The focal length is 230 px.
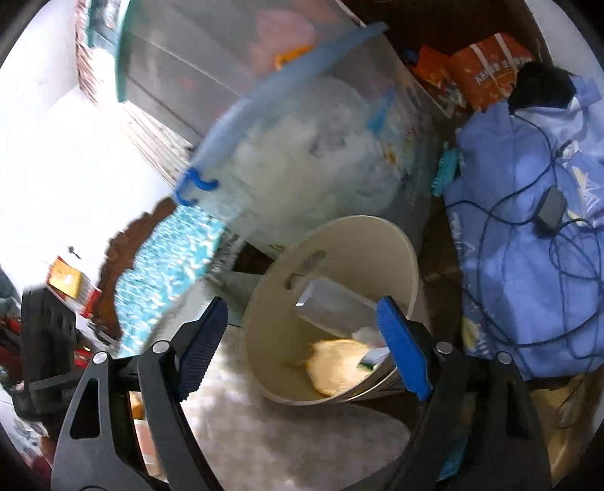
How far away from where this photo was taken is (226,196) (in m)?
0.380

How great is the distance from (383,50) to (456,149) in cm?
30.3

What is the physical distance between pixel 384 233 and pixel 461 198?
0.288m

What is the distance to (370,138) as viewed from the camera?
0.290m

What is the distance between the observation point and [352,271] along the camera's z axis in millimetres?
314

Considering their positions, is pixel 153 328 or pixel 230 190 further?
pixel 153 328

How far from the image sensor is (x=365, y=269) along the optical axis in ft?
0.973

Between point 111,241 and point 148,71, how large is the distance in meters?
2.332

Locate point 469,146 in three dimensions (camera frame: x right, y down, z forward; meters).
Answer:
(0.357, -0.207, 0.374)

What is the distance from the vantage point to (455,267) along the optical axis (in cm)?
33.9

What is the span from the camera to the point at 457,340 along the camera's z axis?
0.272 m

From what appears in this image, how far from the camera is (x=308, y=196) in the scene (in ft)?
0.973

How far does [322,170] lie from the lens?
0.261 meters

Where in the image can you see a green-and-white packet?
(372, 357)

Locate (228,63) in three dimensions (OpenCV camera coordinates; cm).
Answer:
(-9.9, -24.3, 23.5)

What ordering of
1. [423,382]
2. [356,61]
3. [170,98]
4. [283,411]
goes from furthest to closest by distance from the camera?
[170,98] > [356,61] > [283,411] > [423,382]

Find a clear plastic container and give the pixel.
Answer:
(332, 306)

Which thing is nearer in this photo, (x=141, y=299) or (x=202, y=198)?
(x=202, y=198)

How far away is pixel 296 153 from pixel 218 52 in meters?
0.190
